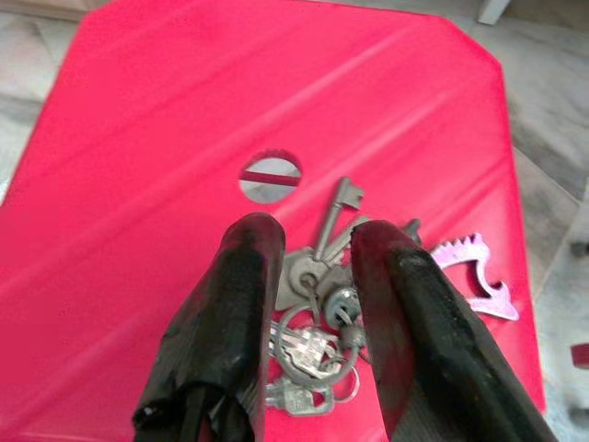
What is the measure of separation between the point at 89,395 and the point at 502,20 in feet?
3.506

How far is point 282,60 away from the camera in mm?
214

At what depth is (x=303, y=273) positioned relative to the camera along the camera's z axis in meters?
0.162

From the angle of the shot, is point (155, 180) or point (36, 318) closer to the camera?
point (36, 318)

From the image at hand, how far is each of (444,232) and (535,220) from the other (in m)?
0.608

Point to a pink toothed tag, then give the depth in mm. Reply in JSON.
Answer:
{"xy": [475, 273], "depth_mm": 170}

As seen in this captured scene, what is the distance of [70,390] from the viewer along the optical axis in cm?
14.2

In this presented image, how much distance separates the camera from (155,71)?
0.213m

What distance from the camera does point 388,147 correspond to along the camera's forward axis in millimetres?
194

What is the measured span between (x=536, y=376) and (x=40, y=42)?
102.7 cm

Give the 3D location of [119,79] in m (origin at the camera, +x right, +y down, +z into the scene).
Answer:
(-0.097, -0.080, 0.211)

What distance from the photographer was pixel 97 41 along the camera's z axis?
8.69 inches

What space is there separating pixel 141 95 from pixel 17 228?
93 millimetres

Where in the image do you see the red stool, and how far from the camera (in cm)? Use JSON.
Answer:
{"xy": [138, 165], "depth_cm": 18.9}

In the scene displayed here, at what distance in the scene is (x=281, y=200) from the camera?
0.182 m

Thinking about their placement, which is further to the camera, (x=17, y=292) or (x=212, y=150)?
(x=212, y=150)

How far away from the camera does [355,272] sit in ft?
0.322

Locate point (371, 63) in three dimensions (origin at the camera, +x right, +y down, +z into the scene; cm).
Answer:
(4.9, -9.0, 21.3)

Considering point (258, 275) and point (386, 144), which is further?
point (386, 144)
